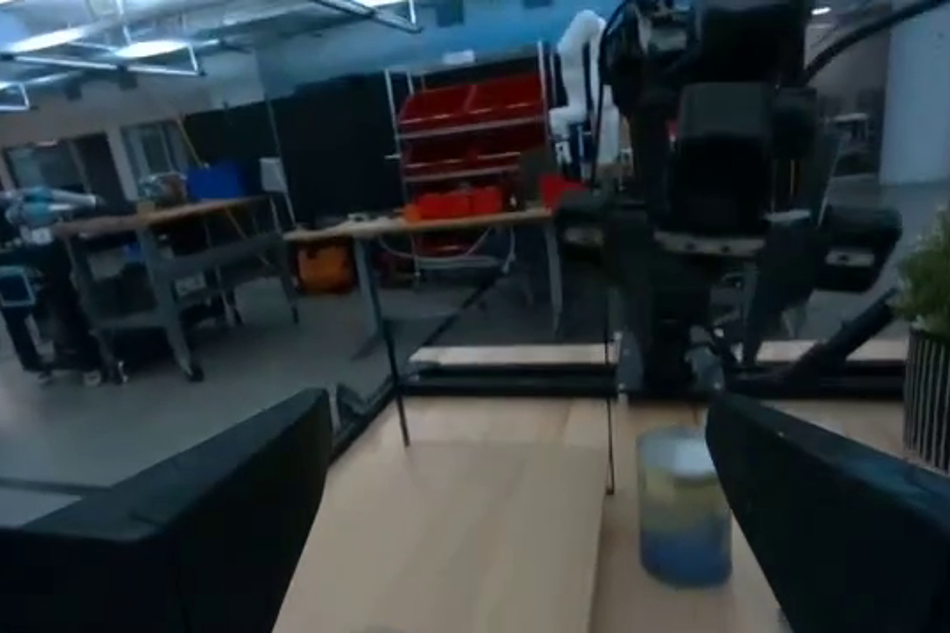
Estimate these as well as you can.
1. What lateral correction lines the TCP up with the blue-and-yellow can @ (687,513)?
right 13.0 centimetres
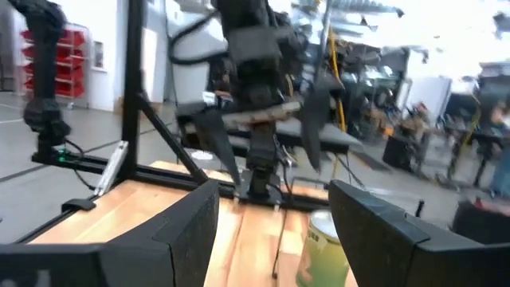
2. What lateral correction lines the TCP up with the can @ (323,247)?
right 7.8 centimetres
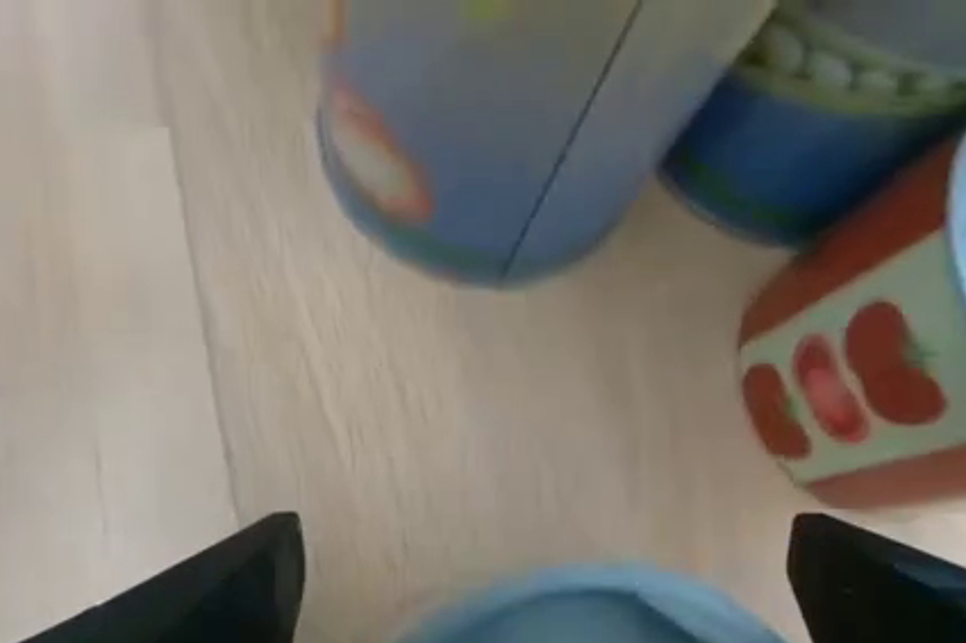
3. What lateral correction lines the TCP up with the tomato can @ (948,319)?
right 5.6 centimetres
